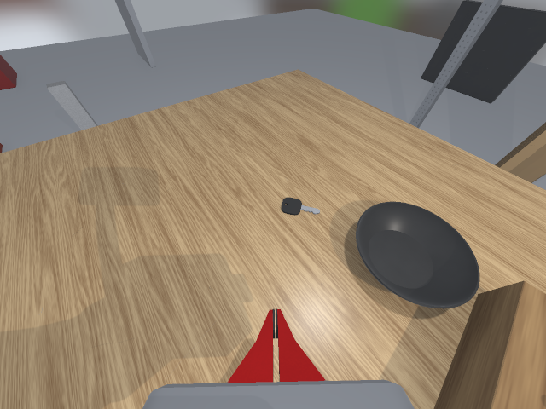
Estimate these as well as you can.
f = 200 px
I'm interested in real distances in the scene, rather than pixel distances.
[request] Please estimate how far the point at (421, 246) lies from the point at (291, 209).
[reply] 15.6 centimetres
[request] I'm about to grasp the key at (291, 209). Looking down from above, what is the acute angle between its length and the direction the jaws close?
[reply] 16 deg
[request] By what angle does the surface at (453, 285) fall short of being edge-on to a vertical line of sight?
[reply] 42 deg
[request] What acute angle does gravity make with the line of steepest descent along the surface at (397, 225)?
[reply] 49 deg
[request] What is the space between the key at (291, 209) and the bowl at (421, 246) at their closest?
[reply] 5.0 centimetres
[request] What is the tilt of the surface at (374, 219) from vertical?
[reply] 42 deg
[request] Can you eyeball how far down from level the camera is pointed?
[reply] 53 deg
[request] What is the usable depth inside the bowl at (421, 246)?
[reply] 2.7 centimetres
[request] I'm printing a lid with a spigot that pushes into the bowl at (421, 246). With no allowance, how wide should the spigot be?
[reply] 11.1 centimetres
